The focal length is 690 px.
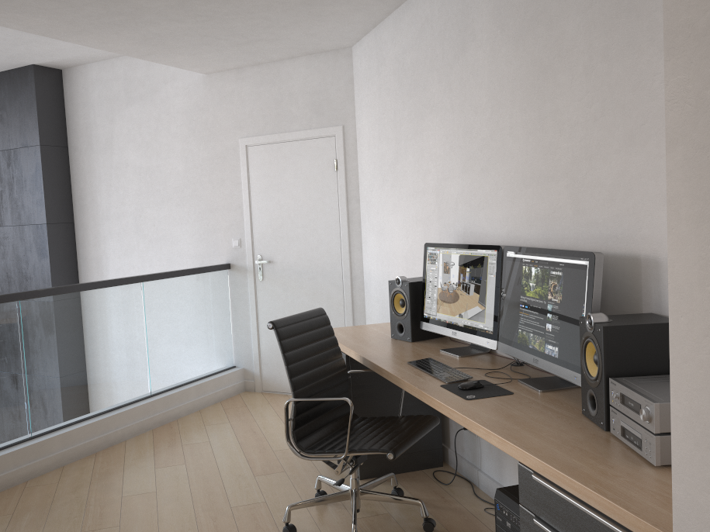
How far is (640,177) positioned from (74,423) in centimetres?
371

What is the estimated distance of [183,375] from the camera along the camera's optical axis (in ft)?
17.5

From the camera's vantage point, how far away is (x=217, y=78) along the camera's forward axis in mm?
5723

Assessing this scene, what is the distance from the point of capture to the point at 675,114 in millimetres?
1344

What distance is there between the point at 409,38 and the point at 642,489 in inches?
121

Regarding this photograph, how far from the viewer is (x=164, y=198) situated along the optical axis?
611 centimetres

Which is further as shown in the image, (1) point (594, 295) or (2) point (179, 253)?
(2) point (179, 253)

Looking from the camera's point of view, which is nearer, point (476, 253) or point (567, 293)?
point (567, 293)

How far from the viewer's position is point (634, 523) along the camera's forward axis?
1.55 meters

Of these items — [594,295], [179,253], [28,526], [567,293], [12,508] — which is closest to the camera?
[594,295]

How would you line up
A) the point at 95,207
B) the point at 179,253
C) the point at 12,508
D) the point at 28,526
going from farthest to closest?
the point at 95,207 → the point at 179,253 → the point at 12,508 → the point at 28,526

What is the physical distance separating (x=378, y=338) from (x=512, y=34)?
1.76 meters

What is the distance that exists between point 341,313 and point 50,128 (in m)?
3.42

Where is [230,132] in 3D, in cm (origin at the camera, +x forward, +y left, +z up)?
(571, 103, 111)

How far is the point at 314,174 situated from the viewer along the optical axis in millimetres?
5369

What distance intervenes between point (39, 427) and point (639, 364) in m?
3.56

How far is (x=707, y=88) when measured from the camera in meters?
1.27

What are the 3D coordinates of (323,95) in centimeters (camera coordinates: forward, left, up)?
(528, 24, 131)

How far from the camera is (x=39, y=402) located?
4186 mm

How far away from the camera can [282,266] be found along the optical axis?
5589 millimetres

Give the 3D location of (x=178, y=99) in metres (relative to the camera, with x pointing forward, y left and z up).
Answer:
(5.94, 1.54, 1.44)

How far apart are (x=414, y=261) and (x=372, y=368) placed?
1142mm
